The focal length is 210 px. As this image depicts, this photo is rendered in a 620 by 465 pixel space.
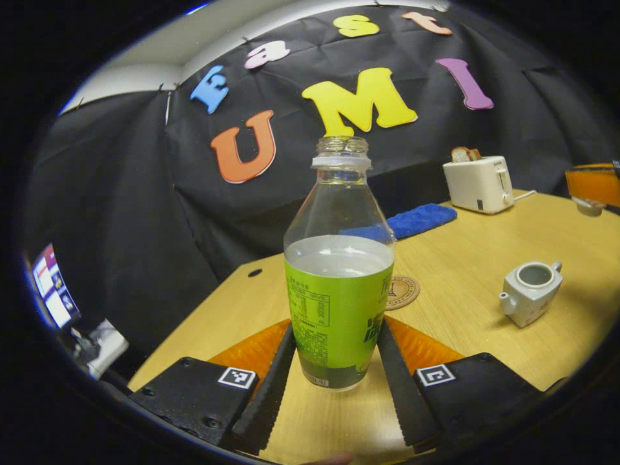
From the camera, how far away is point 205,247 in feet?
2.54

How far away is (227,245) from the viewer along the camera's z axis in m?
0.79

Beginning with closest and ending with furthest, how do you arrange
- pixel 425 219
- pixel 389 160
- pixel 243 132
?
pixel 425 219 < pixel 389 160 < pixel 243 132

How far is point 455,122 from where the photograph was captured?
473 mm

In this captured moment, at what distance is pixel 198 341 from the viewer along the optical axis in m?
0.29

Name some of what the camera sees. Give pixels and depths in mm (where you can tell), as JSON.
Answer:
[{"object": "white teapot", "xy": [531, 290]}, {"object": "uncapped water bottle", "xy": [337, 290]}, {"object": "teapot lid", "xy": [586, 206]}, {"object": "round coaster", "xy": [402, 292], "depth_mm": 261}]

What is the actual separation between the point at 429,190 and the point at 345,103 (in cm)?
41.7

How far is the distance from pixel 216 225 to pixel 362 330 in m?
0.80

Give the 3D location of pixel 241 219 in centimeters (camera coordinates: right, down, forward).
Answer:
(-25.3, -5.6, 73.5)

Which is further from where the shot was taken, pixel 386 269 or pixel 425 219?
pixel 425 219

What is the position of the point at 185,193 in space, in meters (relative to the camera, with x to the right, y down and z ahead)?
(-0.538, -0.189, 0.752)

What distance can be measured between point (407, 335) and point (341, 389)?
76mm

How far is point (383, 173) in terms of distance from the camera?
0.57 m

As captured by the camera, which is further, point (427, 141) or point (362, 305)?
point (427, 141)

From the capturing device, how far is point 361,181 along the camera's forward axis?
0.10m

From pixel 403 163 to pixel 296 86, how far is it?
48.2cm

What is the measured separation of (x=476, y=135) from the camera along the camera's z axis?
1.549 feet

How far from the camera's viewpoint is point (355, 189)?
97 millimetres
